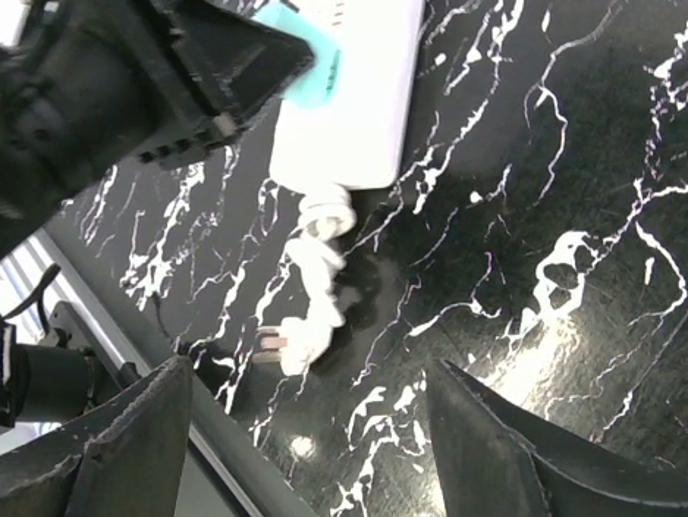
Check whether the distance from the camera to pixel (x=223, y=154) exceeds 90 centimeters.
no

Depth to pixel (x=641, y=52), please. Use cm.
roughly 27.2 centimeters

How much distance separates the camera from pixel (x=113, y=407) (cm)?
roughly 10.4 centimeters

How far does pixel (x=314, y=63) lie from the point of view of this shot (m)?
roughly 0.328 meters

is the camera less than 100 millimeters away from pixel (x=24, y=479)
yes

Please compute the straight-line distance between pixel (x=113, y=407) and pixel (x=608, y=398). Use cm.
roughly 21.1 centimeters

